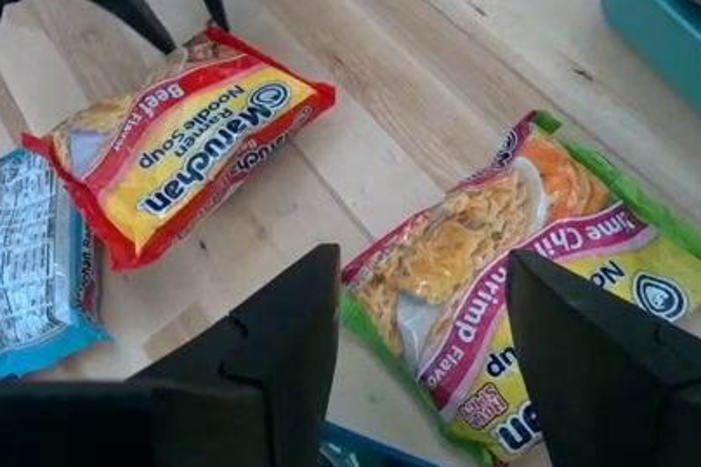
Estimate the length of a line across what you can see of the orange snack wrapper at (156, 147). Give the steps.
Actual span ≈ 13.0 cm
Opposite edges: (77, 206), (274, 61)
Span in pixels = √((274 - 77)² + (206 - 61)²) = 245 px
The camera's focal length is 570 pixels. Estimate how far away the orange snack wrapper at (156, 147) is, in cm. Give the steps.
Distance = focal length · actual span / span in pixels = 570 · 13.0 / 245 = 30.2 cm
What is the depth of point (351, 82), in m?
0.34
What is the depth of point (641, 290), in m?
0.23
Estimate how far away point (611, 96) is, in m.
0.30
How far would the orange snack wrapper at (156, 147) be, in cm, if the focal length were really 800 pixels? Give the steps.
Distance = focal length · actual span / span in pixels = 800 · 13.0 / 245 = 42.4 cm
